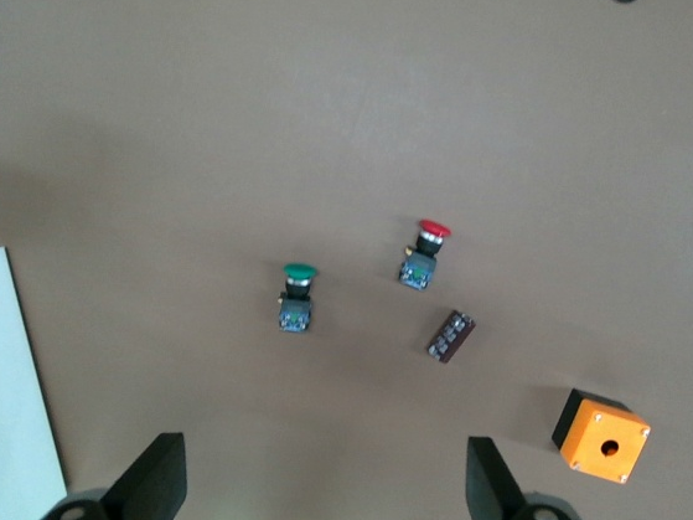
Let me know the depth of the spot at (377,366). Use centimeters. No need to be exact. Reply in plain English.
The camera is 61cm from the spot at (377,366).
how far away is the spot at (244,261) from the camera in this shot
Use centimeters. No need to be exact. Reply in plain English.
Approximately 60cm.
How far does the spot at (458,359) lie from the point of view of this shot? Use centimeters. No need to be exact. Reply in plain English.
Depth: 60cm.
